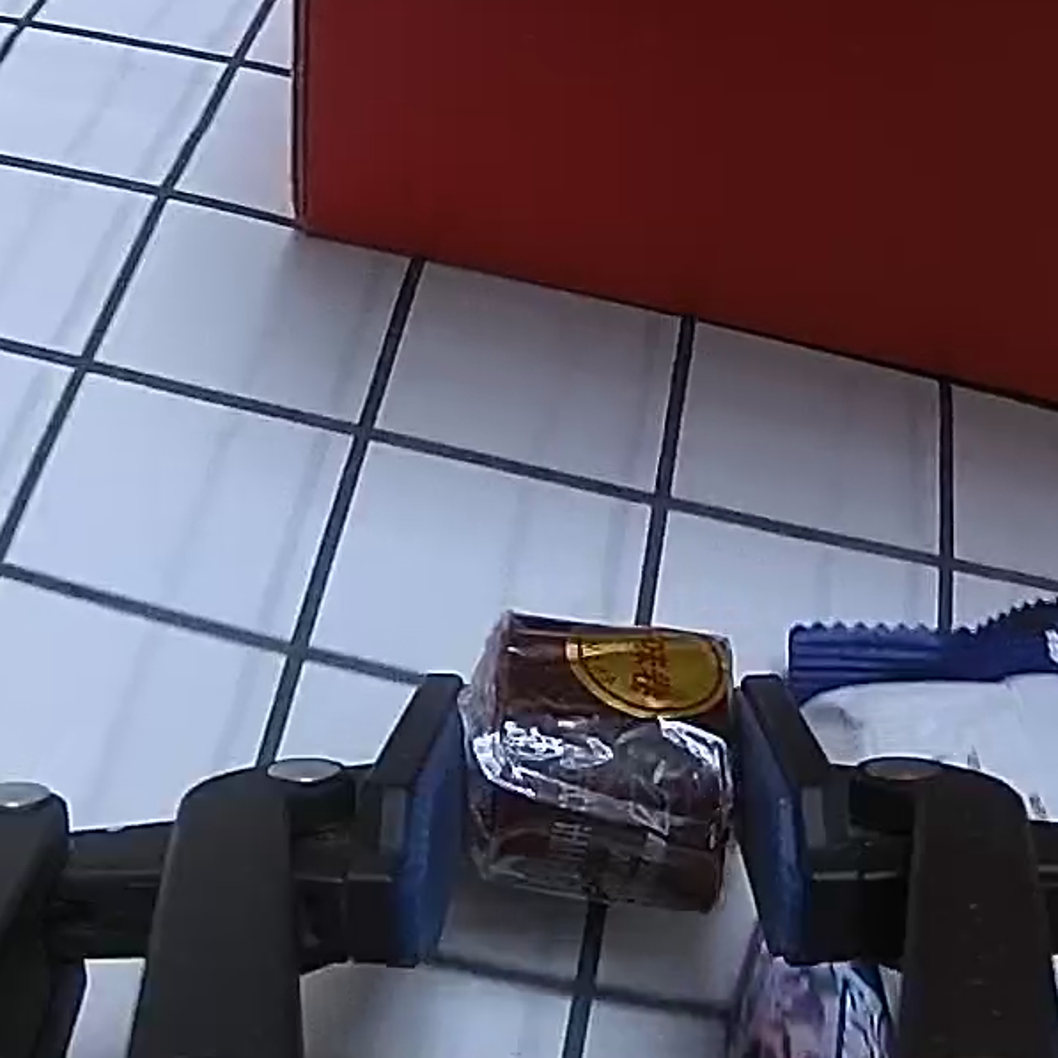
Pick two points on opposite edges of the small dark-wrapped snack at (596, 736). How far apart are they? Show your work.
True span ≈ 3.1 cm
Opposite edges: (582, 901), (606, 623)
Span in the image = sqrt((606 - 582)^2 + (901 - 623)^2) = 279 px
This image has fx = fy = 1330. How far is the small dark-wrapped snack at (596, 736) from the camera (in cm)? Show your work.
Depth = focal length * true span / span in the image = 1330 * 3.1 / 279 = 14.8 cm
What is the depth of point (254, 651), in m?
0.178
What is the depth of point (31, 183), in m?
0.220
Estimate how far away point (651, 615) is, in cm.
19.2
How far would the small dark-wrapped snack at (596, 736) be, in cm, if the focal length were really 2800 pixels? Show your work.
Depth = focal length * true span / span in the image = 2800 * 3.1 / 279 = 31.1 cm
